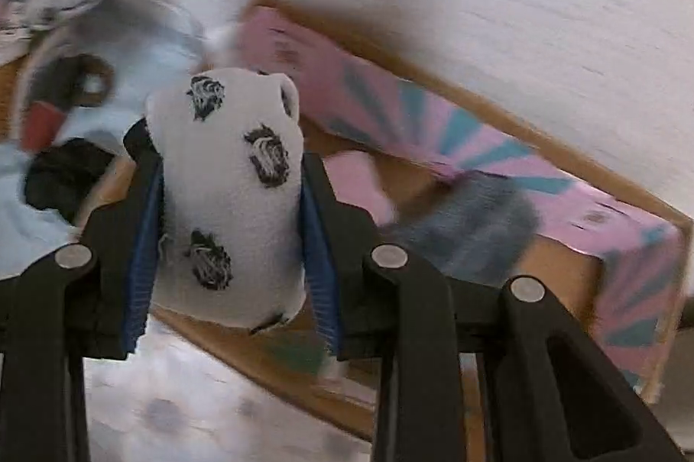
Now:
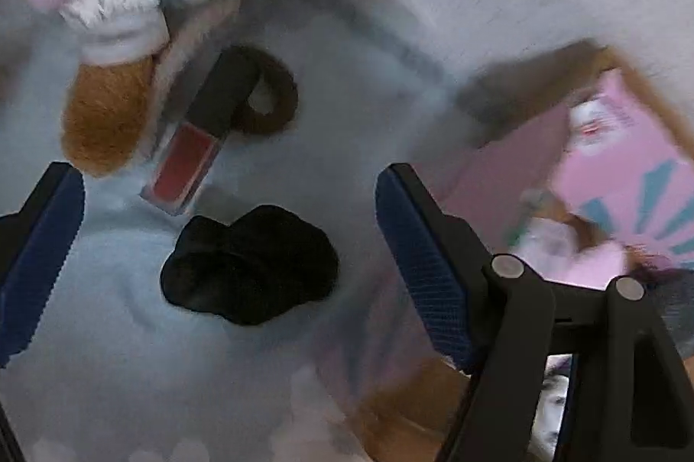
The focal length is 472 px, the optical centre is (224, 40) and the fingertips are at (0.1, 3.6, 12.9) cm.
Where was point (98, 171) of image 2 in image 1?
out of view
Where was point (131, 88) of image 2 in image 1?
[4, 83]
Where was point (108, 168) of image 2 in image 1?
[0, 138]
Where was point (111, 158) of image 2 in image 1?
out of view
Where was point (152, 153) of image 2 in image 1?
[20, 124]
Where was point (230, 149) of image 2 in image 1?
[75, 118]
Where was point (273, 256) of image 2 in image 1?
[76, 165]
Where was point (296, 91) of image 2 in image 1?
[112, 76]
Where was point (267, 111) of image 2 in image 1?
[97, 91]
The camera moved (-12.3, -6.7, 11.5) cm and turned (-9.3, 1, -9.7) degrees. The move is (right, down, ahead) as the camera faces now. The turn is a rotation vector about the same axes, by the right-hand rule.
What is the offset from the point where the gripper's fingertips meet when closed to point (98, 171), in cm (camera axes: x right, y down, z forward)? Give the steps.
Same point in image 1: out of view, so can't triangulate
Depth ≈ 19.6 cm
Right of the camera ≈ -5.5 cm
Down from the camera ≈ 5.7 cm
Offset = (right, down, depth) − fingertips = (-5.5, 5.7, 19.6) − (0.1, 3.6, 12.9) = (-5.6, 2.1, 6.7) cm
Would closing now pinch that exact spot? no
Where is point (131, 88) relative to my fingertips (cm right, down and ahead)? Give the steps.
Same point in image 1: (4, 83)
Lens distortion: too large to triangulate
Depth ≈ 19.8 cm
Right of the camera = (x − centre x) × depth ÷ focal length = (131 − 224) × 19.8 ÷ 472 = -3.9 cm
Down from the camera = (y − centre y) × depth ÷ focal length = (88 − 40) × 19.8 ÷ 472 = 2.0 cm
Offset = (right, down, depth) − fingertips = (-3.9, 2.0, 19.8) − (0.1, 3.6, 12.9) = (-4.0, -1.6, 6.9) cm
Would closing now pinch that exact spot? no
